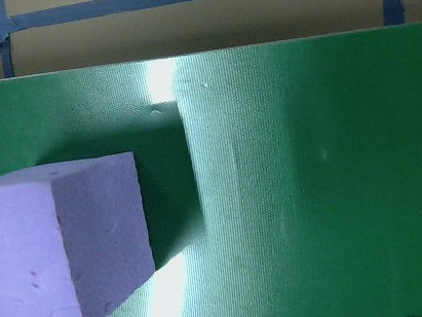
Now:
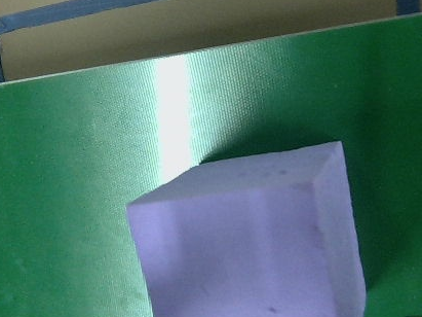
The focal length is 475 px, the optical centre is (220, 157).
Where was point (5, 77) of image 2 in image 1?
[14, 73]
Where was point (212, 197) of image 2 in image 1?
moved
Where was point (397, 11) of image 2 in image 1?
[384, 23]
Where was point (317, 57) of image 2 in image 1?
[311, 61]
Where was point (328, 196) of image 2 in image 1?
moved
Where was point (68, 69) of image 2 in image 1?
[75, 67]
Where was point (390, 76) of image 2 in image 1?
[375, 80]
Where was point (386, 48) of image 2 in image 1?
[372, 55]
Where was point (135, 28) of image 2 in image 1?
[141, 30]
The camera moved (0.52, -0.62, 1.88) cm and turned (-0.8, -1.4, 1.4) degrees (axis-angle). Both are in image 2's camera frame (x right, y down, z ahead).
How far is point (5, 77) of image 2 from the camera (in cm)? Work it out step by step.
Same point in image 1: (14, 73)
Lens distortion: small
Corrected for the turn = (14, 73) rotated by (0.8, 1.4, -1.4) degrees = (25, 72)
Shift in x = 25 − 5 = 20 px
Pixels from centre = 25 − 220 = -195 px
Depth = (focal length × move right − pixels from centre × move ahead) / shift = (475 × 0.52 − (-195) × 1.88) / 20 = (247 − (-366.6)) / 20 = 613.6 / 20 = 30.7 cm
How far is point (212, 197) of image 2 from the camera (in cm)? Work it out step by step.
Same point in image 1: it moved, so can't triangulate
Depth ≈ 13.2 cm
